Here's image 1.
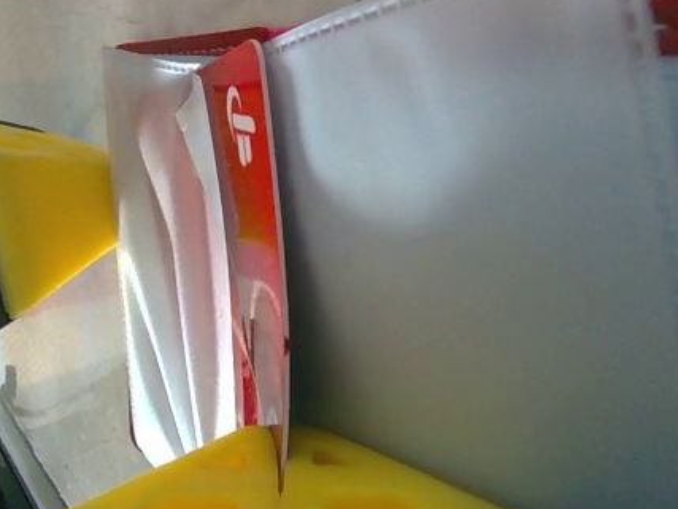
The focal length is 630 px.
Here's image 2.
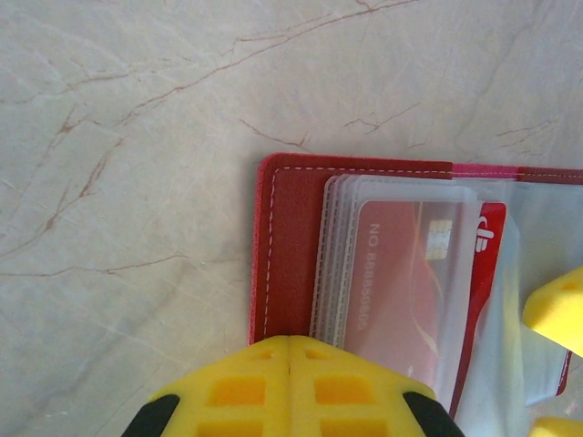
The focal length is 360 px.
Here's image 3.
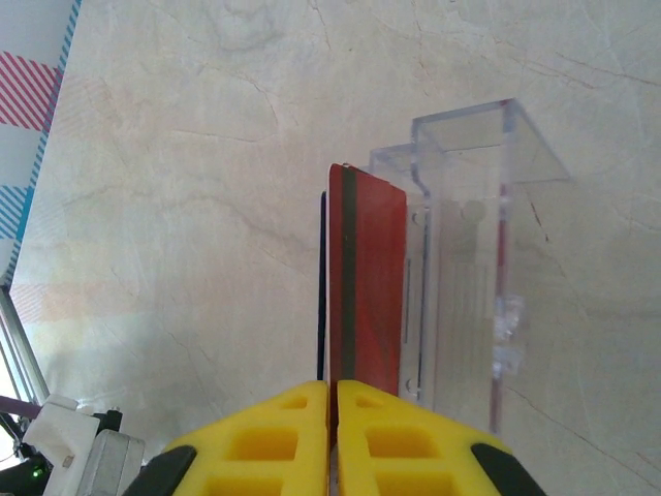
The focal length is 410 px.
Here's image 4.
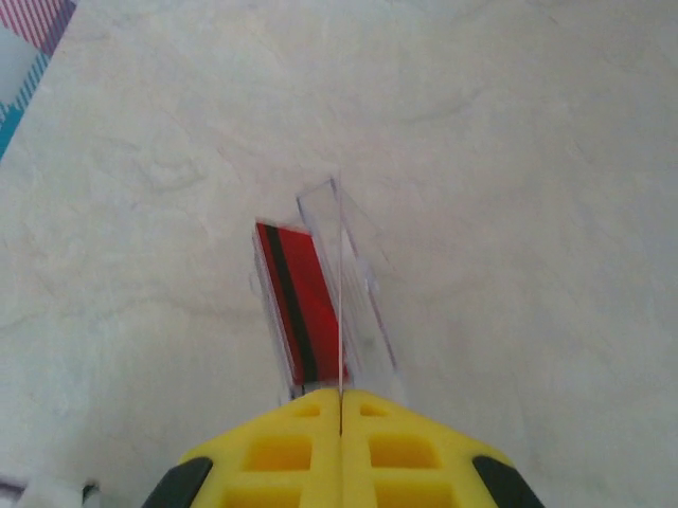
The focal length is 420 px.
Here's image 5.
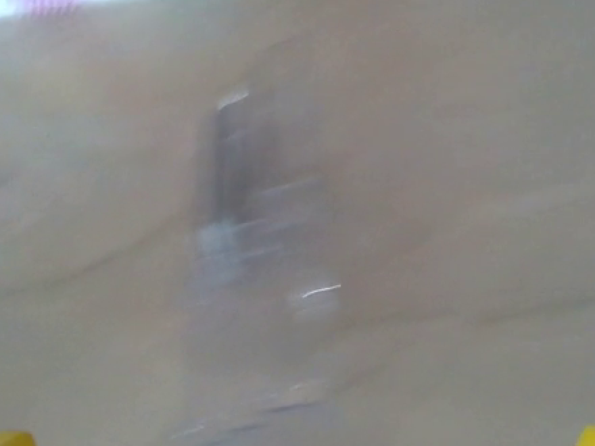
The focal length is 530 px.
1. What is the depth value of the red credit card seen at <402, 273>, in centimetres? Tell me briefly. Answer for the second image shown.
Close to 10.4 cm.
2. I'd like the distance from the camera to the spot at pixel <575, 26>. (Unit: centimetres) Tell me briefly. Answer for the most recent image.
About 37.9 cm from the camera.
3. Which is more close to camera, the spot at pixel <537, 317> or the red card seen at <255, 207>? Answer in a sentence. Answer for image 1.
The spot at pixel <537, 317> is nearer the lens.
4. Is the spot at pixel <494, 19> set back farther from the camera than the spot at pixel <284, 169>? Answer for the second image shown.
Yes.
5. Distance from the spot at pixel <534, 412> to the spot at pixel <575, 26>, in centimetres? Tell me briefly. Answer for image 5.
Roughly 27.6 cm in a straight line.
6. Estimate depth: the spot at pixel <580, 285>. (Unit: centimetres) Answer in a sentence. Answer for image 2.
I'd estimate 12.8 cm.
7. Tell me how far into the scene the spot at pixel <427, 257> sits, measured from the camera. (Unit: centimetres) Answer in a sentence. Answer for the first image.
I'd say 7.8 cm.
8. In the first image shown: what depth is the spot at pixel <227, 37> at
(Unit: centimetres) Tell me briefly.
Maybe 11.0 cm.
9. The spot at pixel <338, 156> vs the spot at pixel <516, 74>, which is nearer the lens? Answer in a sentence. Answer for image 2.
The spot at pixel <338, 156> is the nearer one.
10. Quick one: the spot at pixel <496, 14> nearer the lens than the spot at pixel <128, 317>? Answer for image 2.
No.
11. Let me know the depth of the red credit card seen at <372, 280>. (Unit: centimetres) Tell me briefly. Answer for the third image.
Somewhere near 11.4 cm.
